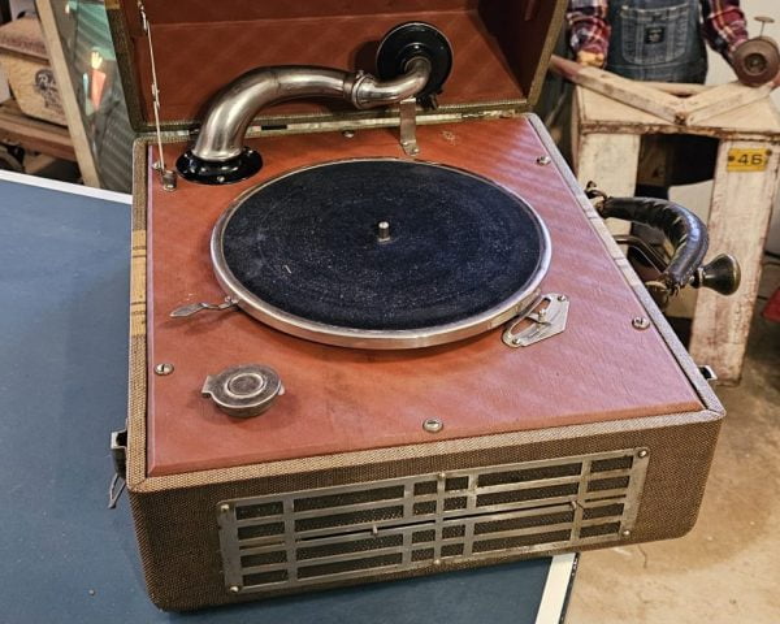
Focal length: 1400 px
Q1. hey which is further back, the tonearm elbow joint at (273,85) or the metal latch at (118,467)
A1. tonearm elbow joint

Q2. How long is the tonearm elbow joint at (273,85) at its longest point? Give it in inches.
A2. 9.5

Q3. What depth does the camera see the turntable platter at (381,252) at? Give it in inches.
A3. 40.2

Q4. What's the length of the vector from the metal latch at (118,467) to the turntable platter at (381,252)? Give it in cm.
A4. 25.7

